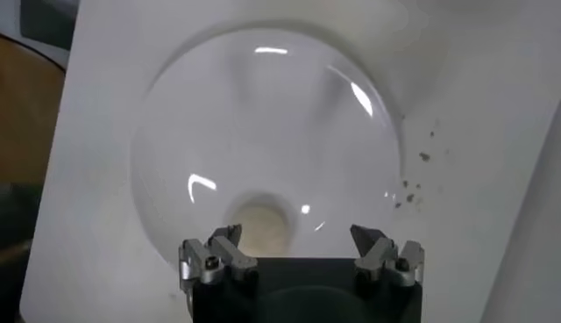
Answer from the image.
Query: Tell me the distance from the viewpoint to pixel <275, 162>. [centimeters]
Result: 35.5
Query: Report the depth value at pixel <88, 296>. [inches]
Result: 14.4
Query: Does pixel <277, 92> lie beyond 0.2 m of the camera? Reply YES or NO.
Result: YES
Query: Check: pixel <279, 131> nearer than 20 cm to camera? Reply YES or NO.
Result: NO
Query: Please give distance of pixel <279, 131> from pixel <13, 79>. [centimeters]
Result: 126.1
